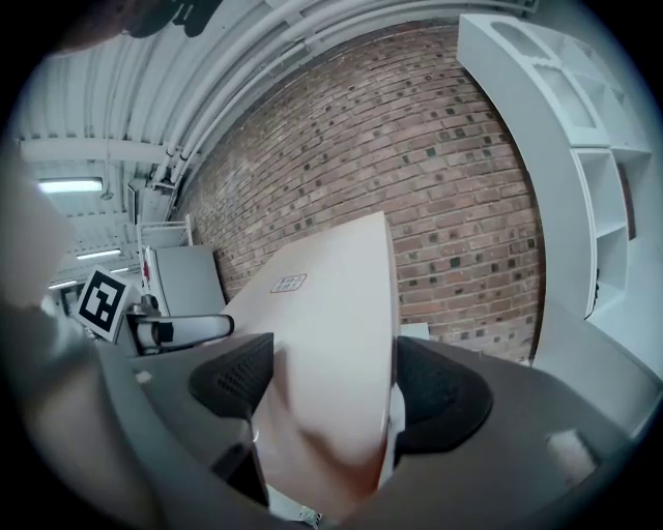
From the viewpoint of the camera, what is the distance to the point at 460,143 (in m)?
0.447

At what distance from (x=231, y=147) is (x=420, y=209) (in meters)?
1.520

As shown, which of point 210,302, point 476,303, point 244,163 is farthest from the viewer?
point 210,302

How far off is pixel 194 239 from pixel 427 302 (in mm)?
2374

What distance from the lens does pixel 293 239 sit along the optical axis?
0.861m

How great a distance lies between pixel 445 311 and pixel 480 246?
305mm

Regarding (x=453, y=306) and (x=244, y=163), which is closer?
(x=453, y=306)

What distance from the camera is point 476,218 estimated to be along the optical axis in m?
0.483

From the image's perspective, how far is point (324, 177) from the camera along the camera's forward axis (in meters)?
0.724

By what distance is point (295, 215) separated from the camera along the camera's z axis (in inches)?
32.73

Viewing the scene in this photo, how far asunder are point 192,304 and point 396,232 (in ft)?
5.152

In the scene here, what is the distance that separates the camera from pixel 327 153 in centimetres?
69.6

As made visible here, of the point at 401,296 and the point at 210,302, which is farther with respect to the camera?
the point at 210,302

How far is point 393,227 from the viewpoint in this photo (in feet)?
2.075

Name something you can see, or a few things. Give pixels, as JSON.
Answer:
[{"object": "folder", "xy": [321, 331]}]

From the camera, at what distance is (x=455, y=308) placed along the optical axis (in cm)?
56.4

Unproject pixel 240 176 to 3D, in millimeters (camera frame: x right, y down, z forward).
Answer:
(-713, -649, 993)

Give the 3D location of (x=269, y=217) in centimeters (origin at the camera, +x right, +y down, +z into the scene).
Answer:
(-40.8, -27.7, 91.7)
